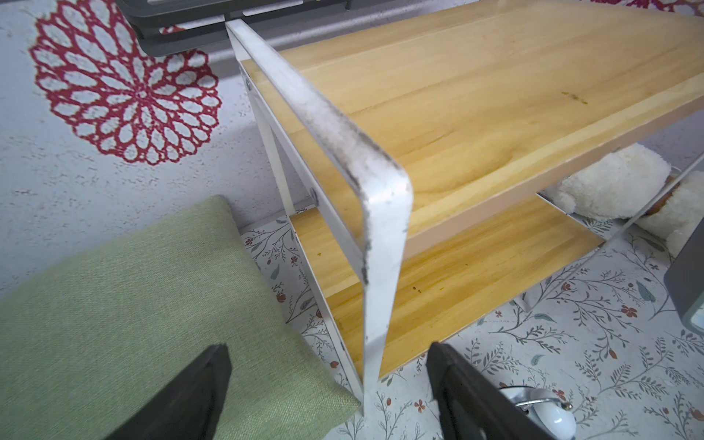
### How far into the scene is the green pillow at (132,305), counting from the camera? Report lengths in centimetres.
27.3 centimetres

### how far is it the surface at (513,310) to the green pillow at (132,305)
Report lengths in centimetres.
50.9 centimetres

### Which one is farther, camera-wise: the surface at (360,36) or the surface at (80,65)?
the surface at (80,65)

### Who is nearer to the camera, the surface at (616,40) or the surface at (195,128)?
the surface at (616,40)

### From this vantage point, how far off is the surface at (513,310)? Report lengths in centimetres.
37.5 centimetres

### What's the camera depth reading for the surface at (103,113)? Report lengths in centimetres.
34.2 centimetres

